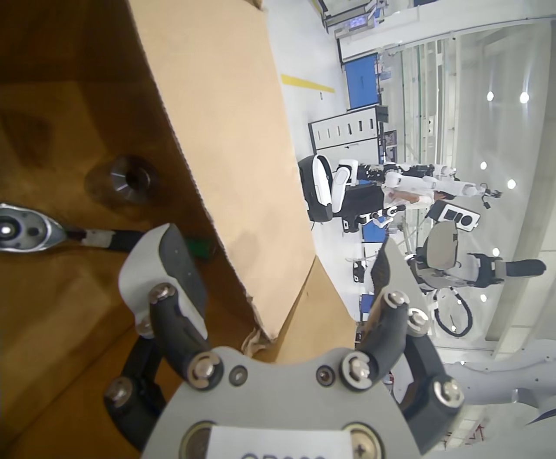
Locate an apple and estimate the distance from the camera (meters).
I can't find the apple in this picture.
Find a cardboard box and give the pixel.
column 209, row 108
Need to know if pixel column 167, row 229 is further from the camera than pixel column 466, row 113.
no
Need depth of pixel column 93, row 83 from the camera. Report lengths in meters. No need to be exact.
Pixel column 93, row 83 has a depth from the camera of 0.17 meters.
